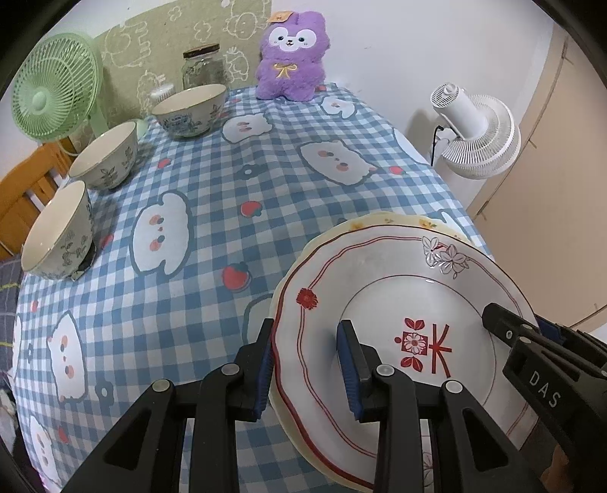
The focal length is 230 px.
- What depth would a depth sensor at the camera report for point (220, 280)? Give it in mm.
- Around 185 mm.
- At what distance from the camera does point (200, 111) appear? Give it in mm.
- Around 261 mm.
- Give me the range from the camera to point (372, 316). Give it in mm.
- Around 136 mm.
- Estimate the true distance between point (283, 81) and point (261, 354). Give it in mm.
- Around 451 mm.
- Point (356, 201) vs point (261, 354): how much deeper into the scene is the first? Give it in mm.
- Around 154 mm.
